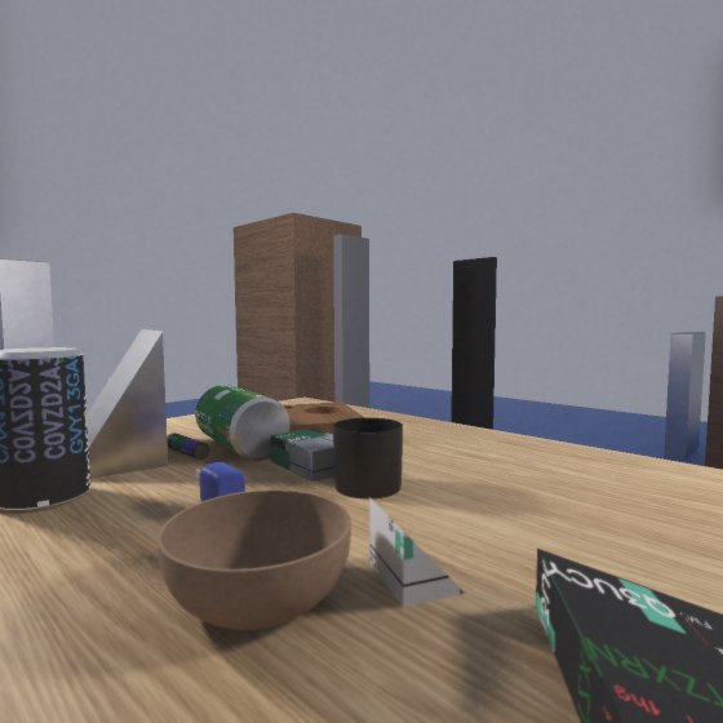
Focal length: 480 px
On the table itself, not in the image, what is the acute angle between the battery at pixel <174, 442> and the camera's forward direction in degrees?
47°
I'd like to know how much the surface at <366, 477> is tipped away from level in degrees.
88°
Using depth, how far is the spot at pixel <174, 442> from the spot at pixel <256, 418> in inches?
4.2 in
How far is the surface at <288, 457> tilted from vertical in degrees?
0°
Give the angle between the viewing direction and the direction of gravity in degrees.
85°
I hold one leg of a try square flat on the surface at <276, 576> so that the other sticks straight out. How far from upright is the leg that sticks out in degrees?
89°
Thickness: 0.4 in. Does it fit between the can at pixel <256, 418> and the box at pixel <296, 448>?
no
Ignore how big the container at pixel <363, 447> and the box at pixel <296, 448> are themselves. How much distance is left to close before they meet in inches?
0.4 in
